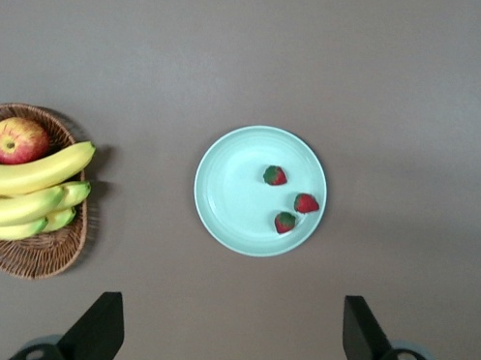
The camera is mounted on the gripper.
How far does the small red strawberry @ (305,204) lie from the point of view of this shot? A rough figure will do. around 55 centimetres
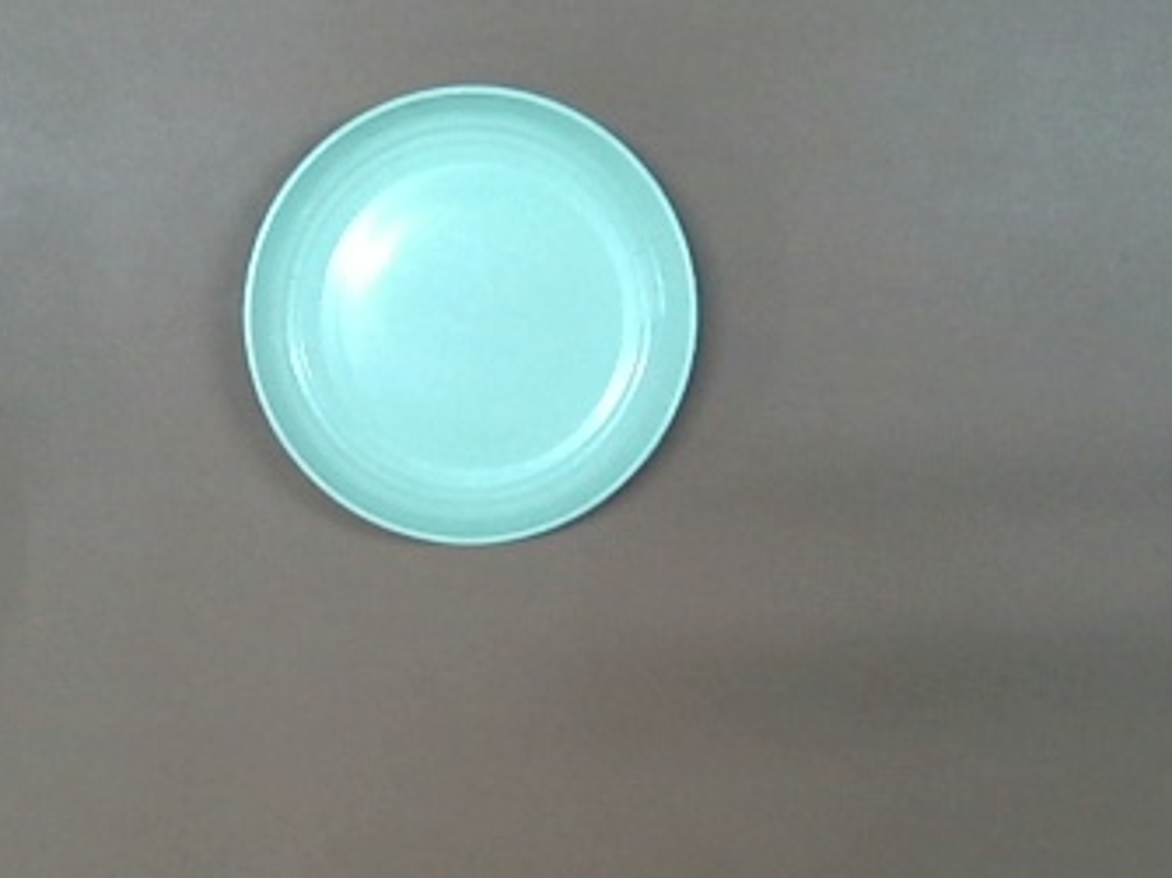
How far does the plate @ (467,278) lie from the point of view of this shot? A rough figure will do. around 61 centimetres
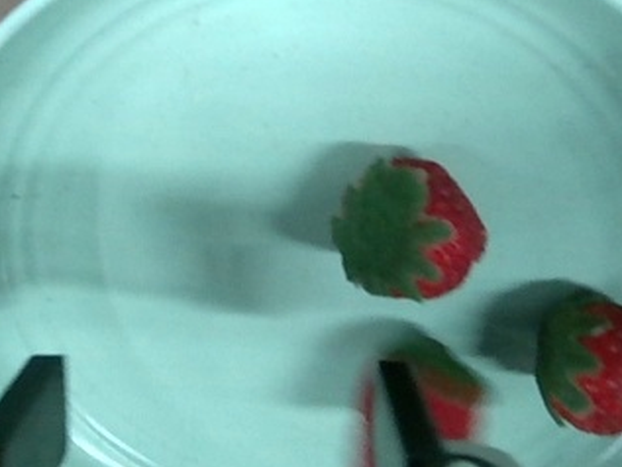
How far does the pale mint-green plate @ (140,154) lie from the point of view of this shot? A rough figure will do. around 18 centimetres
